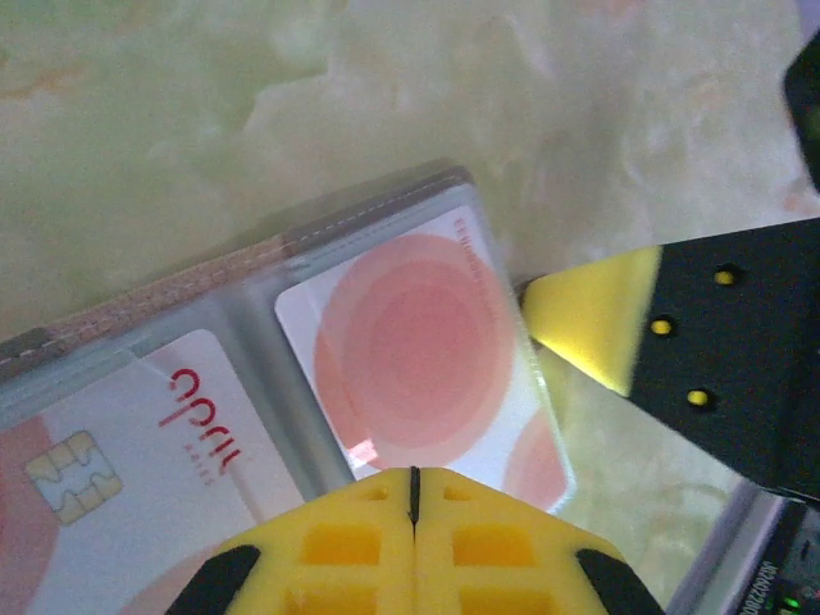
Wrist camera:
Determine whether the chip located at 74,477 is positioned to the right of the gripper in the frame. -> no
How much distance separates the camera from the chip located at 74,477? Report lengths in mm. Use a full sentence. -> The distance between the lens and the chip located at 74,477 is 74 mm.
